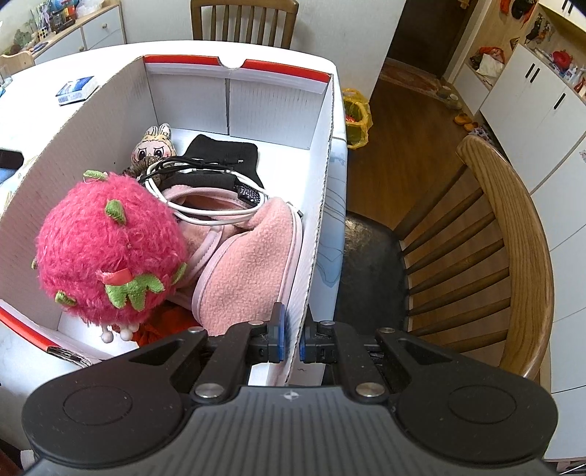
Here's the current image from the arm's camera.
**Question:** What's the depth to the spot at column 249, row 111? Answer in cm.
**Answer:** Approximately 26.3 cm

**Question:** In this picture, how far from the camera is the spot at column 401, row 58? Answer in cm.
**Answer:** Approximately 218.6 cm

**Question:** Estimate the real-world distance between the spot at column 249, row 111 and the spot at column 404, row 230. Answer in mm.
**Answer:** Approximately 498 mm

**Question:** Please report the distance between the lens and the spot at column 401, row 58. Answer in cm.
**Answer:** Approximately 218.6 cm

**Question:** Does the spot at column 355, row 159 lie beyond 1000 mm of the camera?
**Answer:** Yep

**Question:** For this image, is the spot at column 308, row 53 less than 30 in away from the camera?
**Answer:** Nope

